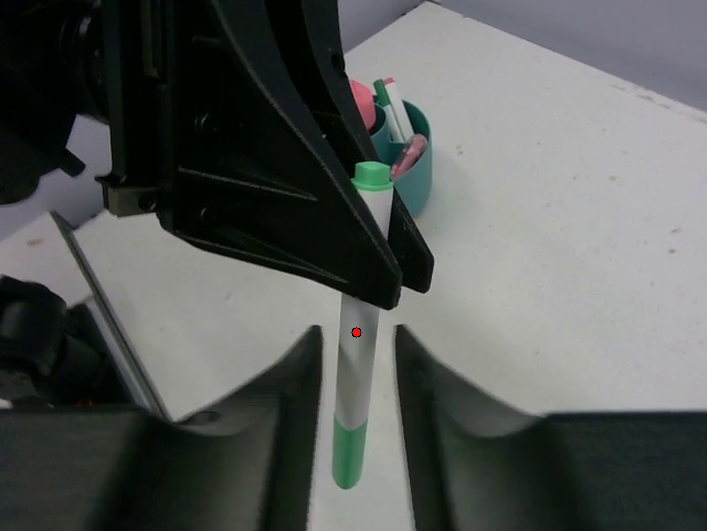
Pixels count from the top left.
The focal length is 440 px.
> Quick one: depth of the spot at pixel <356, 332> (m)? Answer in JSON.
{"result_m": 0.137}
